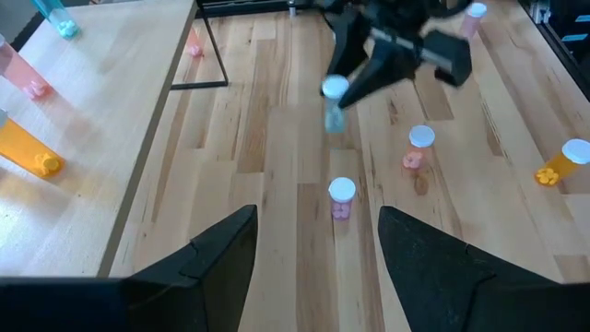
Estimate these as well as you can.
- Answer false or true: the orange white-capped medicine bottle near <572, 157> is to the right of the pink medicine bottle near <417, 156>.
- True
- Consider two statements: the pink medicine bottle near <417, 156> is to the right of the orange white-capped medicine bottle near <572, 157>, and the pink medicine bottle near <417, 156> is to the left of the orange white-capped medicine bottle near <572, 157>. Which statement fails, the second claim or the first claim?
- The first claim
